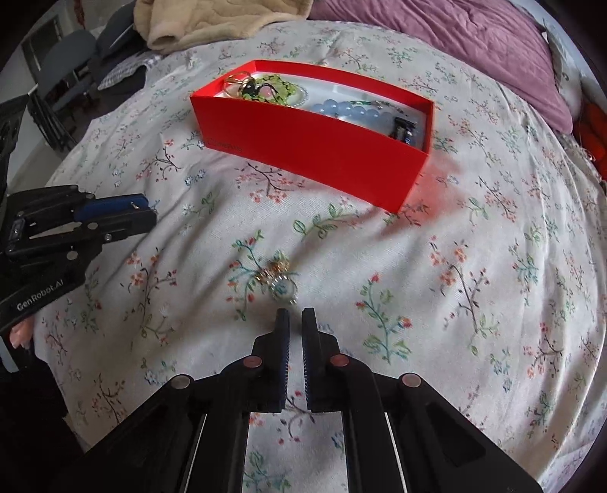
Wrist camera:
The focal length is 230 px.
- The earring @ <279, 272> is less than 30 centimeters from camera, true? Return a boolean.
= True
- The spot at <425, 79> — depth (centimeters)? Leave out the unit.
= 23.5
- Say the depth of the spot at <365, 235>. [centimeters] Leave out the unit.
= 14.4
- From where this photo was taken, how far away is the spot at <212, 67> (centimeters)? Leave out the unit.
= 29.5
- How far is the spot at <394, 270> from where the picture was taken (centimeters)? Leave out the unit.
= 13.2
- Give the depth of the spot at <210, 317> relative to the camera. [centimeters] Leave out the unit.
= 12.3
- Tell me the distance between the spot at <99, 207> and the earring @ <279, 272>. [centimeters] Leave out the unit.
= 13.3
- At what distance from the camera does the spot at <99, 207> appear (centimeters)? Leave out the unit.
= 11.3
